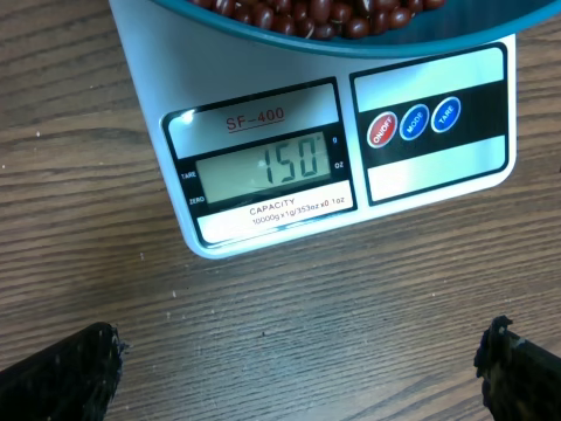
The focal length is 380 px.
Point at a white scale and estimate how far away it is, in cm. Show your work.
Pixel: (310, 142)
Edges: (149, 129), (516, 129)
Size in the image = 516 − 149 = 367 px
Physical size ≈ 15.5 cm
Distance = focal length × physical size ÷ size in the image = 380 × 15.5 ÷ 367 = 16.0 cm
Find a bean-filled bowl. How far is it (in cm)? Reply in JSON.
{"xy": [346, 28], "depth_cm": 11.6}
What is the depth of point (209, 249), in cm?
16.0
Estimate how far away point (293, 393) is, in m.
0.196
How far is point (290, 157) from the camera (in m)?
0.155
